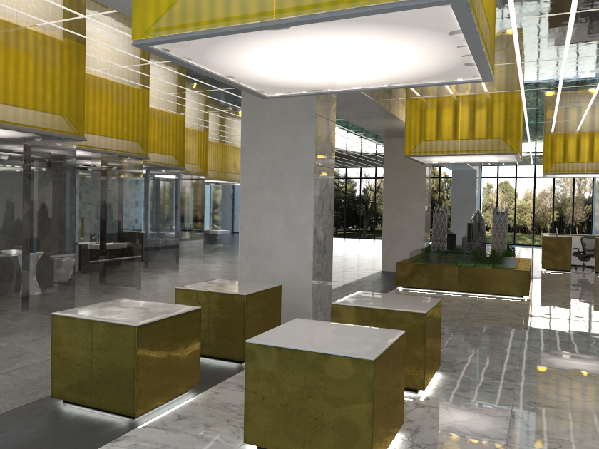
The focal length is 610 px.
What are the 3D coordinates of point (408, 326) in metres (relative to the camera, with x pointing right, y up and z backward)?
(1.42, -1.37, -8.70)

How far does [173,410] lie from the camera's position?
733 cm

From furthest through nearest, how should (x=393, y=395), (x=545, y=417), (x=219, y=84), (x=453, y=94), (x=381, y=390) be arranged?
(x=453, y=94)
(x=219, y=84)
(x=545, y=417)
(x=393, y=395)
(x=381, y=390)

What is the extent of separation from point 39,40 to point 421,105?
39.4 ft

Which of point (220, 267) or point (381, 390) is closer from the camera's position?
point (381, 390)

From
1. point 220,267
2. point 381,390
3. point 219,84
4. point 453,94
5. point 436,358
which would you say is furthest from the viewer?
point 220,267

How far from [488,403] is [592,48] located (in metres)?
8.73

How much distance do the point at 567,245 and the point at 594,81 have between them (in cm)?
1226

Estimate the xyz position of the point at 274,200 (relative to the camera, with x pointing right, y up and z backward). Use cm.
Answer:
(-53, 49, -1260)

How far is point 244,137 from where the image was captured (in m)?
12.8

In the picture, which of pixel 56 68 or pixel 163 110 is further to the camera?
pixel 163 110

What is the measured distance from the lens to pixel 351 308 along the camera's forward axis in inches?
352

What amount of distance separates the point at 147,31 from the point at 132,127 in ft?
37.2

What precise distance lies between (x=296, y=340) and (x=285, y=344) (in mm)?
250

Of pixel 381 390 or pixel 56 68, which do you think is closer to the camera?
pixel 381 390

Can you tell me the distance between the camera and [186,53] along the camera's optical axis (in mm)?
6417

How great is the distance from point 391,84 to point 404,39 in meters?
2.20

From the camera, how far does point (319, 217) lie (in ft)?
41.7

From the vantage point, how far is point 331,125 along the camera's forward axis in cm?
1327

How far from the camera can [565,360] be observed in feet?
37.6

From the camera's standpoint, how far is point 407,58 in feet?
22.7

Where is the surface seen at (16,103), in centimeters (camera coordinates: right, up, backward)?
(-519, 225, -1053)

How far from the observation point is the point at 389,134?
956 inches
